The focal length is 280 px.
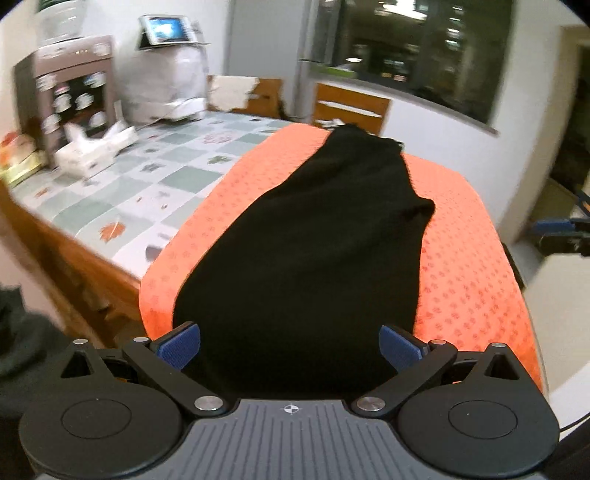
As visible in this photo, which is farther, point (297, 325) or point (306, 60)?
point (306, 60)

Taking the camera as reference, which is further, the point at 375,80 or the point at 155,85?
the point at 375,80

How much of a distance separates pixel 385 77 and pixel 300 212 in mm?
2000

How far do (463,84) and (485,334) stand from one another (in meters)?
2.158

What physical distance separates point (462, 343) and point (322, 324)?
0.589 ft

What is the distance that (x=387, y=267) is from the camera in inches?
13.03

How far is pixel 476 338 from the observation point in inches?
11.07

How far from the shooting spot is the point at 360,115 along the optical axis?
129.8cm

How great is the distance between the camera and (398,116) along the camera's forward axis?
180.8 centimetres

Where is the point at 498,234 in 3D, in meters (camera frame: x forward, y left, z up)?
(2.008, -1.923, 0.198)

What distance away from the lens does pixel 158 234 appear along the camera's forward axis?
35.5cm

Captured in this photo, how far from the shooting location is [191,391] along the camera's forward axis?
0.065m

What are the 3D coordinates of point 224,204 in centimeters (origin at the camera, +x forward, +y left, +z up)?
(41.9, 10.3, 8.0)

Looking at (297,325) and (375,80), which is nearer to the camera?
(297,325)

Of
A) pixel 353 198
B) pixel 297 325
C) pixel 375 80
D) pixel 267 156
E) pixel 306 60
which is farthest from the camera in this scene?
pixel 375 80

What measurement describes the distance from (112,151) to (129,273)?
41.8cm

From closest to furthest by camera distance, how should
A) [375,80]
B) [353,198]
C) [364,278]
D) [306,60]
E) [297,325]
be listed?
[297,325] < [364,278] < [353,198] < [306,60] < [375,80]

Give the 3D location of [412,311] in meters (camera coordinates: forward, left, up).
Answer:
(0.284, -0.137, -0.062)

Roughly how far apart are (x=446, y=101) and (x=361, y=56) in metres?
0.743

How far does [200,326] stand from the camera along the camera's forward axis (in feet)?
0.837

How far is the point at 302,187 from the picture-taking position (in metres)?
0.445

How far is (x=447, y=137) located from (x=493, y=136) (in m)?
0.408

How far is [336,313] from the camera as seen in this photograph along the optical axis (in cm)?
27.5
